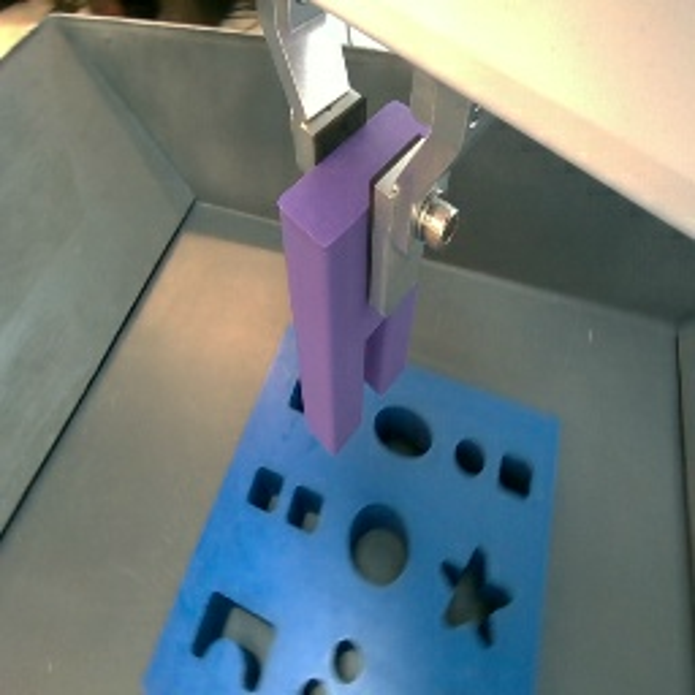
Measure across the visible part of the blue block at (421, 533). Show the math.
Real size ≈ 23.4 cm
Edge pixels: (213, 513), (548, 546)
Size in the image = √((548 − 213)² + (546 − 513)²) = 337 px
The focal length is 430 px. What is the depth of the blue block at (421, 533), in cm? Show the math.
Distance from the camera = focal length × real size / size in the image = 430 × 23.4 / 337 = 29.9 cm
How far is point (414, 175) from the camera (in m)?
0.108
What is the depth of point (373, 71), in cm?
37.4
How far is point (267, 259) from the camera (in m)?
0.480
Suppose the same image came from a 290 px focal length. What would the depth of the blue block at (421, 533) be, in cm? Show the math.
Distance from the camera = focal length × real size / size in the image = 290 × 23.4 / 337 = 20.1 cm
